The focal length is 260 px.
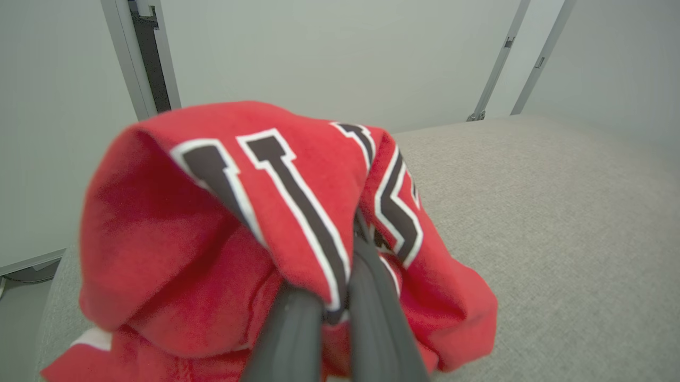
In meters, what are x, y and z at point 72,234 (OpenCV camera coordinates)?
(-0.531, 0.089, 0.493)

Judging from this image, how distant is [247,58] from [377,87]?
0.360 metres

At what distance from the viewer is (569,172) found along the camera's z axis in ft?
1.188

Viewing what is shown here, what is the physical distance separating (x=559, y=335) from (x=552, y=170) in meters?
0.270

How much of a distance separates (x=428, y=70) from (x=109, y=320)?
89.1cm

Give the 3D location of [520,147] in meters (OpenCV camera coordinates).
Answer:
(0.292, -0.068, 0.411)

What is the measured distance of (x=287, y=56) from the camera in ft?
1.768

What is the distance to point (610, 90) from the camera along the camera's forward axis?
0.649 meters

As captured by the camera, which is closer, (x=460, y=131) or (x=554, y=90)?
(x=460, y=131)

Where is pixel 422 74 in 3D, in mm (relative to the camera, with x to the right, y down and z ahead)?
(252, -350, 784)

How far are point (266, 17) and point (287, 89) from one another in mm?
147

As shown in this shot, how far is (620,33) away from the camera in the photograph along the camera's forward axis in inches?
23.75

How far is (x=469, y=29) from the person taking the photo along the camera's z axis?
0.777m

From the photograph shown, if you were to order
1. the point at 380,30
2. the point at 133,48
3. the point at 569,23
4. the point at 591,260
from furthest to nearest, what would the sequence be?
1. the point at 569,23
2. the point at 380,30
3. the point at 133,48
4. the point at 591,260

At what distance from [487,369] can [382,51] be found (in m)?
0.684

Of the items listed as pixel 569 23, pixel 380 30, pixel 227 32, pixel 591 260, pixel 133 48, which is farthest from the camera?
pixel 569 23

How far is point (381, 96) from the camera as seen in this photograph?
0.748 meters

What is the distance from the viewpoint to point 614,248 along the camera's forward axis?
248mm

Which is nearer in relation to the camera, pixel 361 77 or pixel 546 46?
pixel 361 77

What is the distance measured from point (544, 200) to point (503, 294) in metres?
0.170

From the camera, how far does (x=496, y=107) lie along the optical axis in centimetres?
98.1

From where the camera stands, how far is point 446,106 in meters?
0.953
